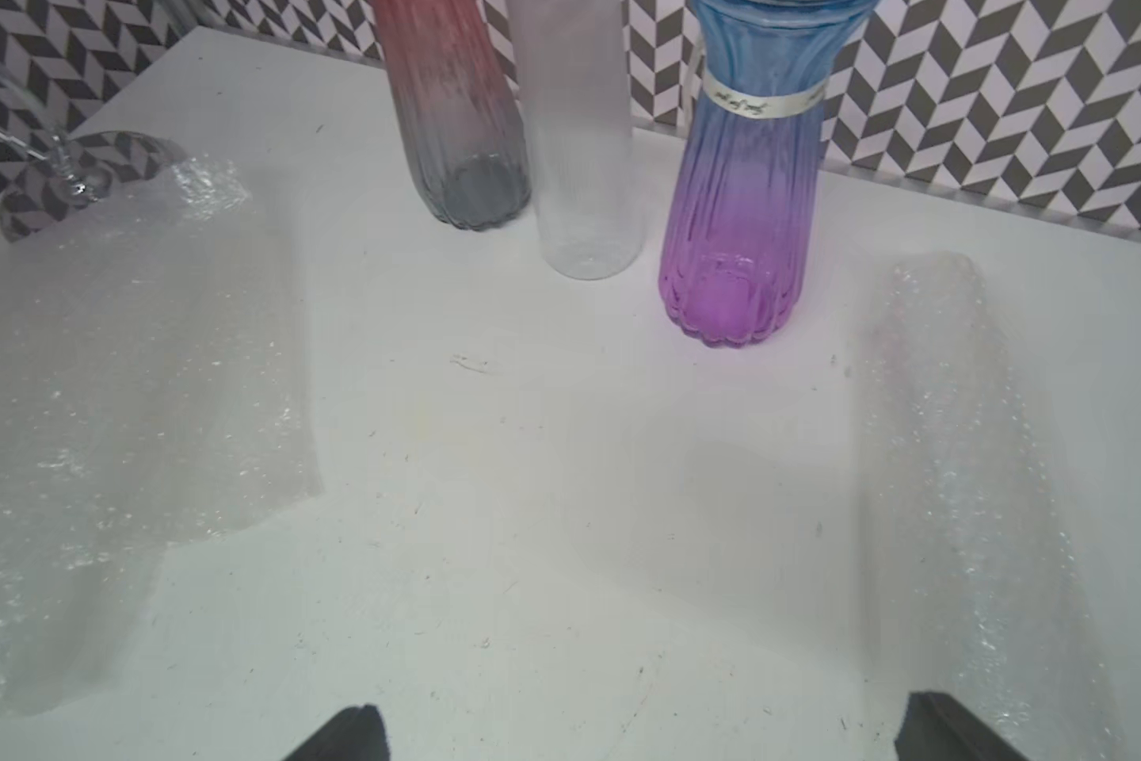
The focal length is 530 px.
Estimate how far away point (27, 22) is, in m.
0.51
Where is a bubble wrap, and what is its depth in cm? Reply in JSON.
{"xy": [974, 590], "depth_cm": 25.5}
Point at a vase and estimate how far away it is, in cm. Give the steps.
Location: (456, 110)
Edges: (391, 88), (495, 57)
Apparent size = √((495 − 391)² + (88 − 57)²) = 109 px
Actual size ≈ 7.6 cm
Depth = focal length × actual size / apparent size = 530 × 7.6 / 109 = 37.0 cm
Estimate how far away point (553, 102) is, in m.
0.33
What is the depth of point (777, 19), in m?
0.22
